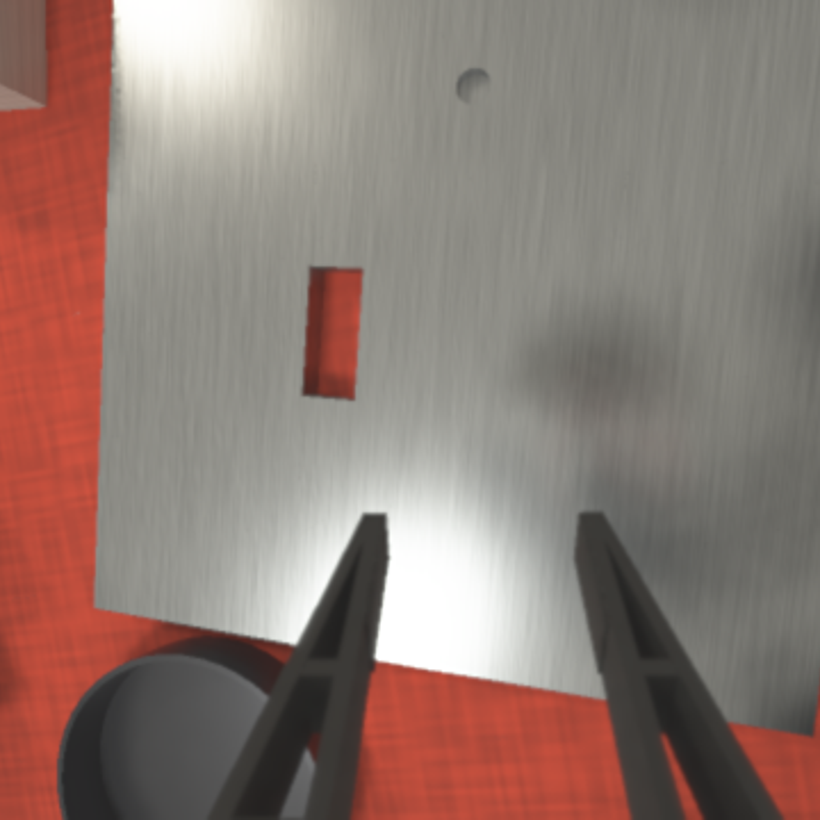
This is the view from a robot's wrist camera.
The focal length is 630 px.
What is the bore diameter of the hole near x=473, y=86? About 0.3 inches
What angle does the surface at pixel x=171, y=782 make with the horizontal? About 0°
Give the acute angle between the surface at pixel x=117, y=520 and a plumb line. About 90°
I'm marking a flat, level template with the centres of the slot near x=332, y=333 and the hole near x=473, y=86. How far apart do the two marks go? About 2.6 inches
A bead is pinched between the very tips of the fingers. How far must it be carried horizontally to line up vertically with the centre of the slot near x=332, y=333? About 2.3 inches
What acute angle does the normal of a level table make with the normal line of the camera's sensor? About 17°
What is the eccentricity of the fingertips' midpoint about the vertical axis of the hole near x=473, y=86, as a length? About 3.7 inches
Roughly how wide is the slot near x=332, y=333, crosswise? About 0.6 inches
